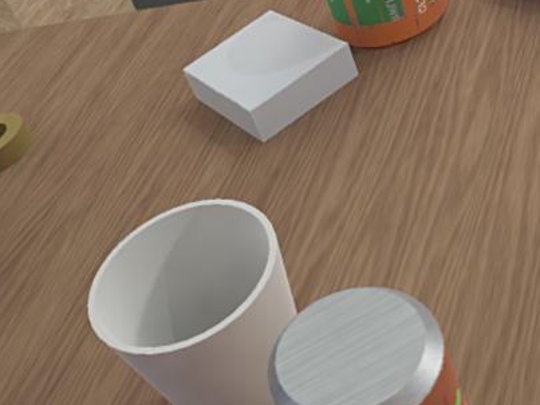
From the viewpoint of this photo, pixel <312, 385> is 23.8 cm away.
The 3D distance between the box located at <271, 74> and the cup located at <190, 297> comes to 22.0 cm.
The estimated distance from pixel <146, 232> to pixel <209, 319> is 6.1 cm.
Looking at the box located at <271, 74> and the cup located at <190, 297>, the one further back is the box.
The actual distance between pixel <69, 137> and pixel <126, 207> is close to 13.3 cm.
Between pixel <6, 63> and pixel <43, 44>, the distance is 4.3 cm.
